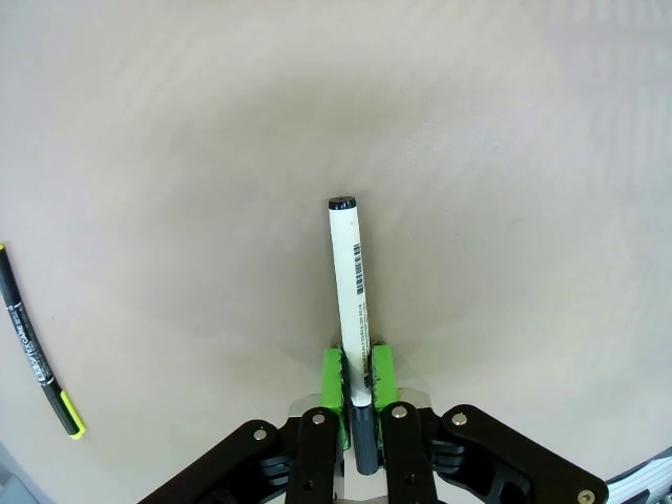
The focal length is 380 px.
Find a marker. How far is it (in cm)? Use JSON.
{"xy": [343, 221], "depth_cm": 13.0}
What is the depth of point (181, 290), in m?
0.153
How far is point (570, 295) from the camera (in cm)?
14.4
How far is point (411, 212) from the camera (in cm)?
13.6
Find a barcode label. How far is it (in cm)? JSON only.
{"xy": [358, 247], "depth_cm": 13.5}
